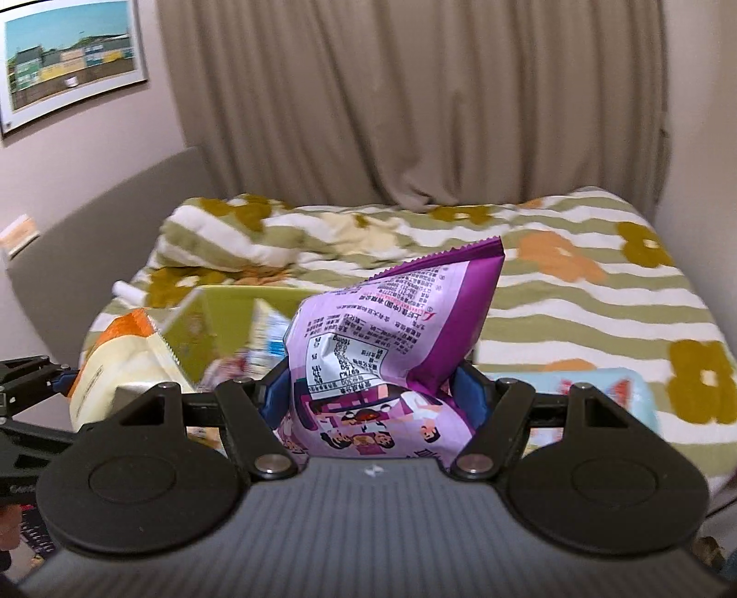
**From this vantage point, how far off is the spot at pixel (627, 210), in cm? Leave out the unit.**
103.0

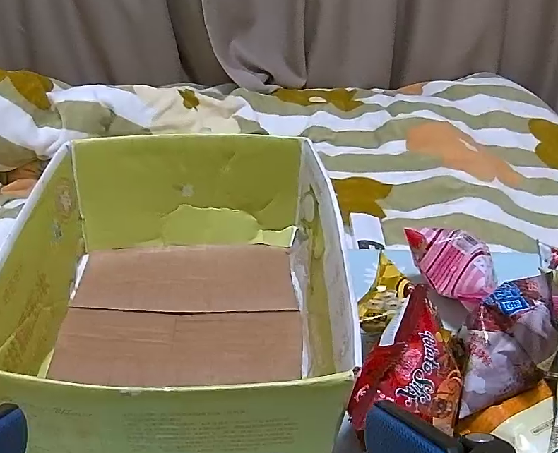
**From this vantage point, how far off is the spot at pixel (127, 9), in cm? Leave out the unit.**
141.7

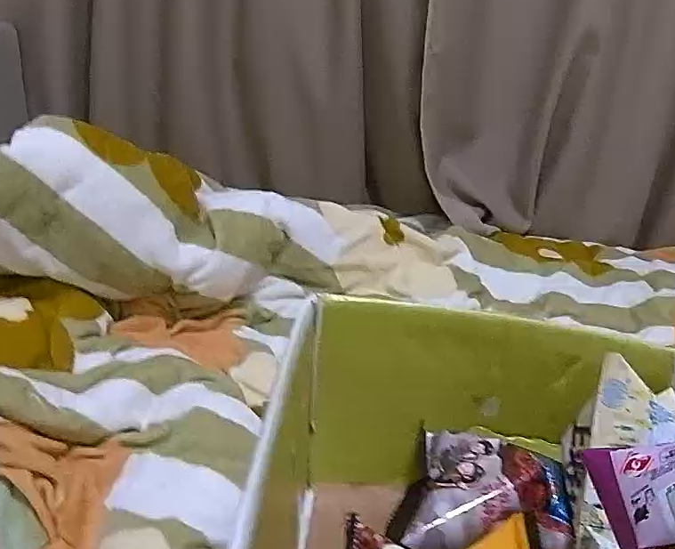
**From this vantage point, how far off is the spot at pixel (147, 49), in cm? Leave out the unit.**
138.6

